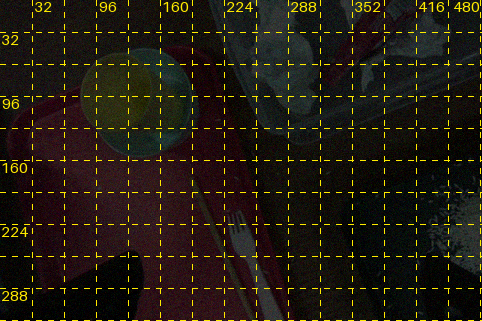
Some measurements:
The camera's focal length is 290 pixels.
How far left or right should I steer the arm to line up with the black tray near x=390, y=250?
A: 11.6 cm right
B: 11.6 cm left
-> A
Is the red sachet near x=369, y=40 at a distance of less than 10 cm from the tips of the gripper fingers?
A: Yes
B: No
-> B
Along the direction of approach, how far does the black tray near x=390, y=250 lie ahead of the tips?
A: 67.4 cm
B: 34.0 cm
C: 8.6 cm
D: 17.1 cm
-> D
